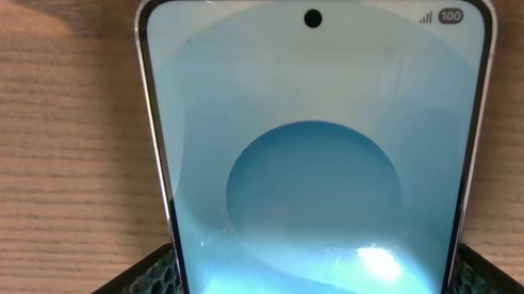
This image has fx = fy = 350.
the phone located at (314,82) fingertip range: 5.2 centimeters
